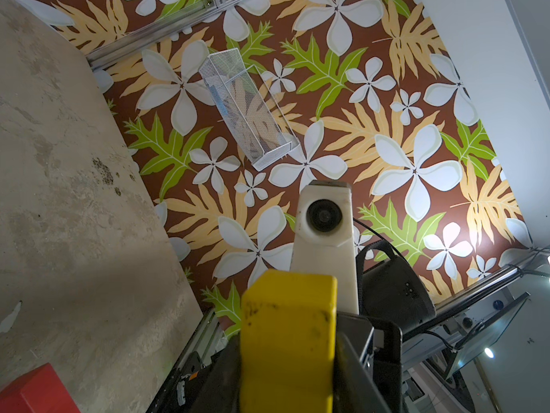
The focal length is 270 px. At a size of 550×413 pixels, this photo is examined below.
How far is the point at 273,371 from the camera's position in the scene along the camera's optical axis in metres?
0.082

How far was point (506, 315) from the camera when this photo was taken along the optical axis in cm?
64.7

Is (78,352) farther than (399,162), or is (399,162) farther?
(399,162)

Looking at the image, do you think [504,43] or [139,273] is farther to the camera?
[504,43]

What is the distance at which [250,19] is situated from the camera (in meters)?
0.779

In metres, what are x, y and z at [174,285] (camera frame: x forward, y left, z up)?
(0.634, 0.230, -0.169)

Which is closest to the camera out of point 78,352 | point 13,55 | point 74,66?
point 78,352

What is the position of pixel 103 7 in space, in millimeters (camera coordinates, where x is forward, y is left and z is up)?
(646, 407, 444)

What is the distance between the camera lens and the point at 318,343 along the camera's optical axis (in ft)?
0.263

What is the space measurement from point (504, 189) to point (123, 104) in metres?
1.139

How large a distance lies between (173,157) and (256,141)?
26.2 cm

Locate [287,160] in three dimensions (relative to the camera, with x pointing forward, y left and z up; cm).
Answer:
(77.7, -3.8, 12.6)

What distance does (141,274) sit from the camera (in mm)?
531

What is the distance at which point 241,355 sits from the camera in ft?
0.266

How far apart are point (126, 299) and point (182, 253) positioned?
331mm

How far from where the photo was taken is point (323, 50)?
2.536 ft

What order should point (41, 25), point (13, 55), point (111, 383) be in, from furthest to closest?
point (41, 25), point (13, 55), point (111, 383)

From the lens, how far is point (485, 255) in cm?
77.0

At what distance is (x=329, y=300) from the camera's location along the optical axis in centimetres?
8.4

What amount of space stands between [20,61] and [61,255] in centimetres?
32.8

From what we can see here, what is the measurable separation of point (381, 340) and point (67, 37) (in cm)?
90.5

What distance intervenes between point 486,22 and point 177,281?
111.3cm

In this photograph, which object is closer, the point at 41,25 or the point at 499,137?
the point at 41,25
